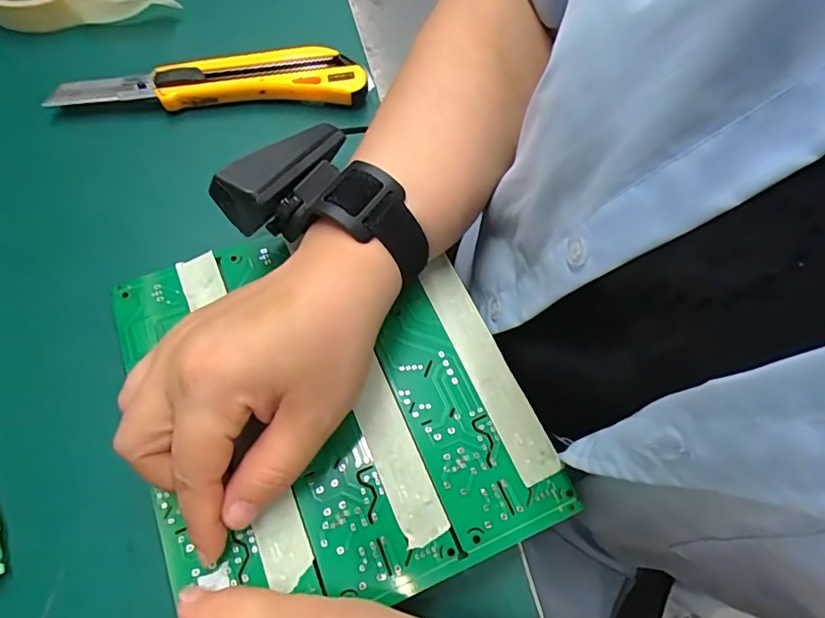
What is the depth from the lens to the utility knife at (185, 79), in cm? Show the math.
Edge pixels: (59, 85), (367, 77)
True span across the line of sight ≈ 19.5 cm
Apparent span = √((367 - 59)² + (85 - 77)²) = 308 px
Focal length ≈ 510 px
Distance = focal length × true span / apparent span = 510 × 19.5 / 308 = 32.3 cm
